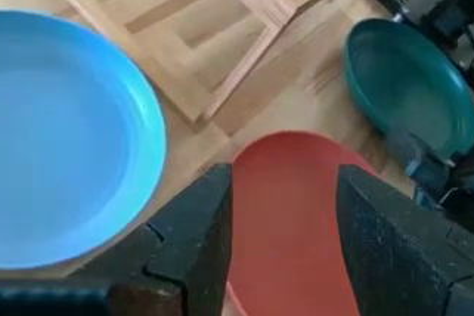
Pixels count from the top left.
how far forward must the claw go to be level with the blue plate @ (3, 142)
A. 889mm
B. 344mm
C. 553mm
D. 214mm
D

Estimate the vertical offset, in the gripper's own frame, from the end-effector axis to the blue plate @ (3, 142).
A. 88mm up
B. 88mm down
B

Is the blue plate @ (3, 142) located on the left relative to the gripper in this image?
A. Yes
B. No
A

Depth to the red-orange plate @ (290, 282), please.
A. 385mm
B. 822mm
A

